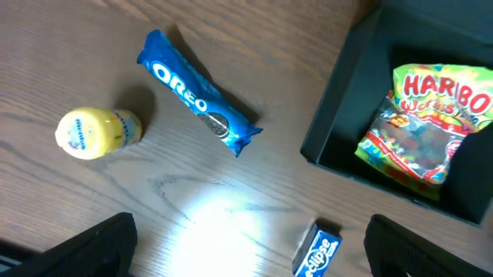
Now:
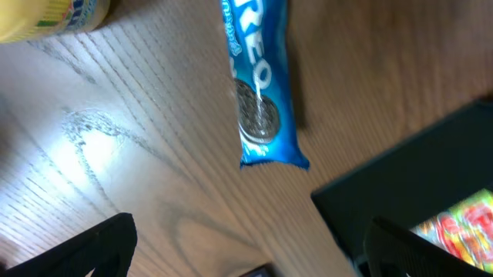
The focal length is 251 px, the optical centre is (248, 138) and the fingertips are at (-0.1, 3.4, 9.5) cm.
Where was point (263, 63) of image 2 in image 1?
[197, 100]
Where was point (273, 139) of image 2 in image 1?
[229, 129]
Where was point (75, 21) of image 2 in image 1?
[128, 134]
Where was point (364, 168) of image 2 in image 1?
[317, 115]
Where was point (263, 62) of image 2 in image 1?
[197, 100]
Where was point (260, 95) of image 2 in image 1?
[207, 113]
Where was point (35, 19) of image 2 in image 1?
[113, 136]
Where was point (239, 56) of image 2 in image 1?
[190, 105]
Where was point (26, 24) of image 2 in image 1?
[111, 139]
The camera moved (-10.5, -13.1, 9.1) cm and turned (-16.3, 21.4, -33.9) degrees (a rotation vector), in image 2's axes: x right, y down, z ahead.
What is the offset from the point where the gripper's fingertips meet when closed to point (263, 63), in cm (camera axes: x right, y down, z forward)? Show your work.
Same point in image 1: (197, 100)
Lens distortion: small
With the camera's turn undone = (197, 100) rotated by (16.3, -21.4, 33.9) degrees = (144, -48)
Parallax in x = 144 - 263 = -119 px
Pixels from centre = 144 - 248 = -104 px
Depth = (focal length × move right - pixels from centre × move ahead) / parallax = (251 × (-10.5) - (-104) × 9.1) / (-119) = (-2635.5 - (-946.4)) / (-119) = -1689.1 / (-119) = 14.2 cm
Right of the camera = (x - centre x) × depth / focal length = (263 - 248) × 14.2 / 251 = 0.8 cm
Down from the camera = (y - centre y) × depth / focal length = (63 - 138) × 14.2 / 251 = -4.2 cm
Offset = (right, down, depth) - fingertips = (0.8, -4.2, 14.2) - (-0.1, 3.4, 9.5) = (0.9, -7.6, 4.7) cm
Between the fingers? no
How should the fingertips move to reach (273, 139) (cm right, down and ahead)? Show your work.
Same point in image 1: (229, 129)
Lens distortion: small
With the camera's turn undone = (229, 129) rotated by (16.3, -21.4, 33.9) degrees = (161, 13)
Parallax in y = 13 - 139 = -126 px
Pixels from centre = 13 - 138 = -125 px
Depth = (focal length × move down - pixels from centre × move ahead) / parallax = (251 × (-13.1) - (-125) × 9.1) / (-126) = (-3288.1 - (-1137.5)) / (-126) = -2150.6 / (-126) = 17.1 cm
Right of the camera = (x - centre x) × depth / focal length = (273 - 248) × 17.1 / 251 = 1.7 cm
Down from the camera = (y - centre y) × depth / focal length = (139 - 138) × 17.1 / 251 = 0.1 cm
Offset = (right, down, depth) - fingertips = (1.7, 0.1, 17.1) - (-0.1, 3.4, 9.5) = (1.8, -3.3, 7.6) cm
Between the fingers? no
